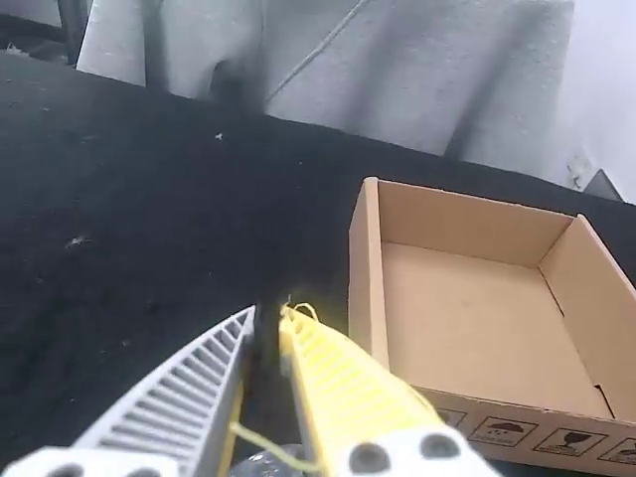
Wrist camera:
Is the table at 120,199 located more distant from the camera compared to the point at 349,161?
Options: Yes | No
No
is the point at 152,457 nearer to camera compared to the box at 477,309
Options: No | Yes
Yes
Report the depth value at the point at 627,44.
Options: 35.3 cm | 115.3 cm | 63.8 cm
115.3 cm
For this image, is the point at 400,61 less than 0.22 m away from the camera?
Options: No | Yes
No
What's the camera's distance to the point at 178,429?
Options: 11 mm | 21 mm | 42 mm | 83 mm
83 mm
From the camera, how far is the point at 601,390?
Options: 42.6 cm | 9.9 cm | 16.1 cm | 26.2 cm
26.2 cm
